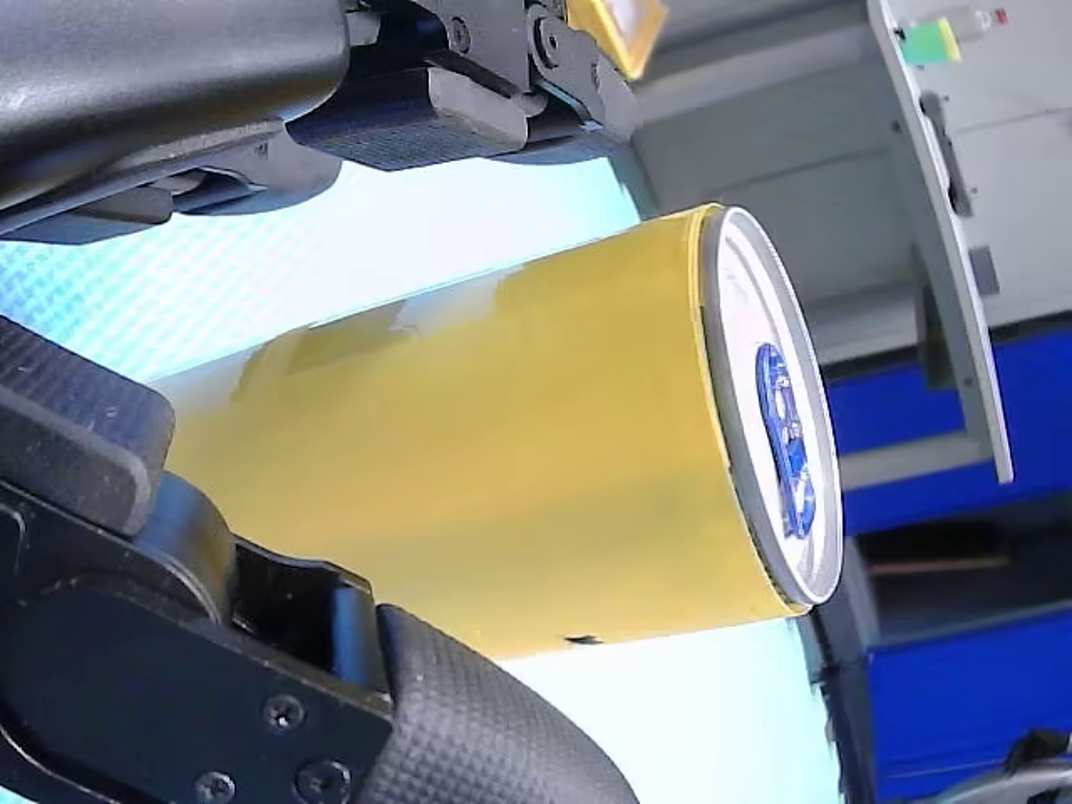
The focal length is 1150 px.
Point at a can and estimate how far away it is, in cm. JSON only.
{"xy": [503, 454], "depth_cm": 13.8}
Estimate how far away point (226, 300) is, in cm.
26.2
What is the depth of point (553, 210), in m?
0.451
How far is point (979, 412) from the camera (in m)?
1.696
